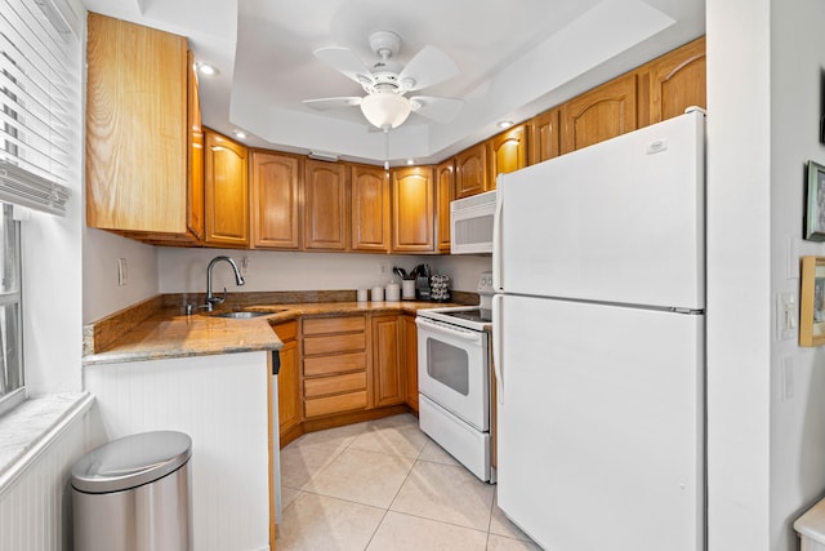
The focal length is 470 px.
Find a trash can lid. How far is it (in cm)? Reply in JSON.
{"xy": [132, 461], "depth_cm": 152.4}
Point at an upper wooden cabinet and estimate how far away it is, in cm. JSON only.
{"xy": [141, 134], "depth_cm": 182.7}
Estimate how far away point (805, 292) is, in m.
1.416
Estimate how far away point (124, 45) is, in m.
1.800
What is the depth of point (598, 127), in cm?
233.6
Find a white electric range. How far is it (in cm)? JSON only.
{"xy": [456, 378], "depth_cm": 279.5}
